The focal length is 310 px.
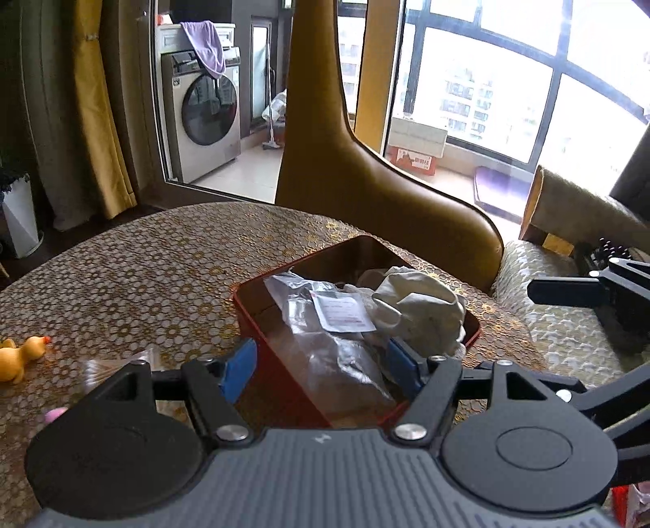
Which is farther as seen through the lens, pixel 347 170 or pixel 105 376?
pixel 347 170

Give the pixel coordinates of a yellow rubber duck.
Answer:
(20, 353)

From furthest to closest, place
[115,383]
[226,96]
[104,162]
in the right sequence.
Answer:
[226,96] > [104,162] > [115,383]

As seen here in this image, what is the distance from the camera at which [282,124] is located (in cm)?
220.2

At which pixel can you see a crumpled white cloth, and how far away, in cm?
(423,309), 23.0 cm

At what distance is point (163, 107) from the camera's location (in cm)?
125.3

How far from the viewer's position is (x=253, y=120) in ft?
6.939

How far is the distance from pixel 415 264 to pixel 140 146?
1.447m

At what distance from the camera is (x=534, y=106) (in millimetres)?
1607

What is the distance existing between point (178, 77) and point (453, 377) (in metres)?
1.730

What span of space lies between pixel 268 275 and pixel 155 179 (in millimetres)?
1429

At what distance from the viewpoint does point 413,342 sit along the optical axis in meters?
0.226

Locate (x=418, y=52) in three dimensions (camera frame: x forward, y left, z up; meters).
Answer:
(1.736, -0.711, 1.601)

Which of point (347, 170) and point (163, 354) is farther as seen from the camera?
point (347, 170)

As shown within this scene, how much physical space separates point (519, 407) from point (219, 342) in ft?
0.956

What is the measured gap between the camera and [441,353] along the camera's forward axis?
0.221m

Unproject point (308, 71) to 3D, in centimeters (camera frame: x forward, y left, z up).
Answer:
(59.9, 3.3, 46.1)

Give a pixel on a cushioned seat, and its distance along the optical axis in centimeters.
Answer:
(561, 317), 41.2 centimeters

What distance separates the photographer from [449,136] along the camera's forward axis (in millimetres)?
2047

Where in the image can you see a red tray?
[260, 317]

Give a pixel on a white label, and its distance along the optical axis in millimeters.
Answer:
(337, 321), 240 millimeters

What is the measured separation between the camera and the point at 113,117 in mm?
1049
